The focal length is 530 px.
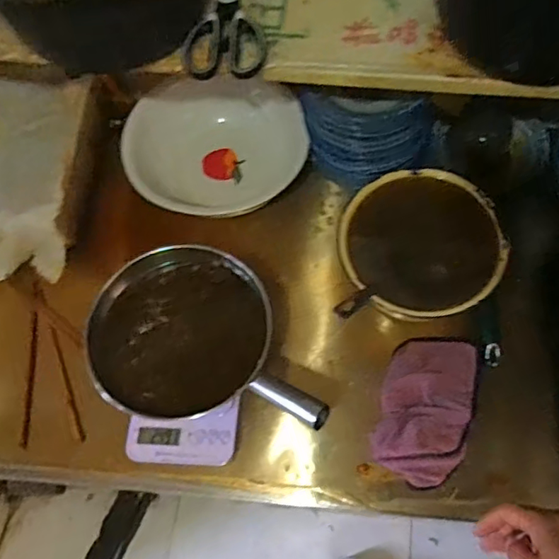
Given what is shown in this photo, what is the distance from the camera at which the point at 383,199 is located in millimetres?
837

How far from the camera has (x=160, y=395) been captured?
25.08 inches

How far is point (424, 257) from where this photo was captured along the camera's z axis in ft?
2.739

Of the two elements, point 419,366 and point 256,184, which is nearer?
point 419,366

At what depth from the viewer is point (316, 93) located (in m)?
0.676

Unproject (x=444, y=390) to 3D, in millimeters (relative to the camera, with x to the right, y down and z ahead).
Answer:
(207, 139, 649)

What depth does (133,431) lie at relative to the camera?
678 mm

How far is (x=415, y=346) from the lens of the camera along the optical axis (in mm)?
682

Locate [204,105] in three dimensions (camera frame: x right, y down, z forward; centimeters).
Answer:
(-10.7, -25.3, 80.7)

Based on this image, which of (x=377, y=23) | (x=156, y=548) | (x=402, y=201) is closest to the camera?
(x=377, y=23)

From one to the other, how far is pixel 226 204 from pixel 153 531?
95.9 centimetres

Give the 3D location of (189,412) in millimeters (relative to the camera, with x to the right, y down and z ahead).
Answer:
(-106, 158, 640)

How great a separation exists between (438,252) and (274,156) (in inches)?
11.54

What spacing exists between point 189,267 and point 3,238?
258mm

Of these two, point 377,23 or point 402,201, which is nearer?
point 377,23

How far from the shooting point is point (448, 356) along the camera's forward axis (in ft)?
2.200

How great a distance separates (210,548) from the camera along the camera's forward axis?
4.555ft

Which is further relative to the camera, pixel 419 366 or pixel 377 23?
pixel 419 366

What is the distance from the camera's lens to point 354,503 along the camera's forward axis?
64.1 centimetres

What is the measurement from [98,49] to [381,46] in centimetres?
31.9

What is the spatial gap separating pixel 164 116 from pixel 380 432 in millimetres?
541

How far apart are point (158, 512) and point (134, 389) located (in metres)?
0.904

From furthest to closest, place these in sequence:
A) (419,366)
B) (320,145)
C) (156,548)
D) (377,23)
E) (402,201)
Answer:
(156,548) → (402,201) → (320,145) → (419,366) → (377,23)
